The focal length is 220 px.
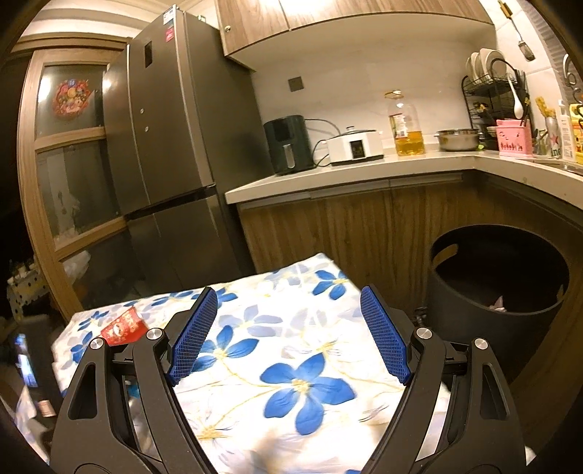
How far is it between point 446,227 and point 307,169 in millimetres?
706

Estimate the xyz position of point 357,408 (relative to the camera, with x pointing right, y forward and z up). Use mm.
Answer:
(64, 150, -164)

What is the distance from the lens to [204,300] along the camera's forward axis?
10.1 cm

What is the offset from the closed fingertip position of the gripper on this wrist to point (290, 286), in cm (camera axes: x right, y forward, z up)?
(0.3, 29.0, -6.8)

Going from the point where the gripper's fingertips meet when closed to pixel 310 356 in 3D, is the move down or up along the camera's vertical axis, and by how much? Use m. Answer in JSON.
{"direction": "down", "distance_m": 0.112}

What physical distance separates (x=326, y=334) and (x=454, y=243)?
0.25 meters

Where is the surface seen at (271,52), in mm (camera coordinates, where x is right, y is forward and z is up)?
(-97, 944, 1011)

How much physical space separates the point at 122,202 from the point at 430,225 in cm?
150.1

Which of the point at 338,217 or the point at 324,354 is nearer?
the point at 324,354

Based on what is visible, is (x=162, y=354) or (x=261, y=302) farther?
(x=261, y=302)

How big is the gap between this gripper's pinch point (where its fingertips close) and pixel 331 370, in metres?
0.15

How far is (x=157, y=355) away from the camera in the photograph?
2.47 inches

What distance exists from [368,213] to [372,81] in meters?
0.86

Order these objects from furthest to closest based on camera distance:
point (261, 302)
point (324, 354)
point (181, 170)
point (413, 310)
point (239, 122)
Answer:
point (239, 122), point (413, 310), point (181, 170), point (261, 302), point (324, 354)

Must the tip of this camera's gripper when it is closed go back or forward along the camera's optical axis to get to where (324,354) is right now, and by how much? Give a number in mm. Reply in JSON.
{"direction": "forward", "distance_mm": 106}

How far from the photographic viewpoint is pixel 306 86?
3.708ft

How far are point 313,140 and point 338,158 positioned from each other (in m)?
0.34

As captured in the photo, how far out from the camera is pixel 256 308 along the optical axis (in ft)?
1.19

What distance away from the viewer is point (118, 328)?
0.24 meters

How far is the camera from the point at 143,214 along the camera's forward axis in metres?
0.95

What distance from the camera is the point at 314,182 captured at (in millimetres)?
770

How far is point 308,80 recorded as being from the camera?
1.11 meters

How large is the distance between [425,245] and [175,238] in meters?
1.05

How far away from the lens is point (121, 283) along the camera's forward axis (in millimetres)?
1092

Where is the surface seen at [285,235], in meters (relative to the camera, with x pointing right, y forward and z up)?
(-0.015, 0.893, -0.014)

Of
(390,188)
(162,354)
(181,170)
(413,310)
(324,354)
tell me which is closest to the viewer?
(162,354)

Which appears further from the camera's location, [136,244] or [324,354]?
[136,244]
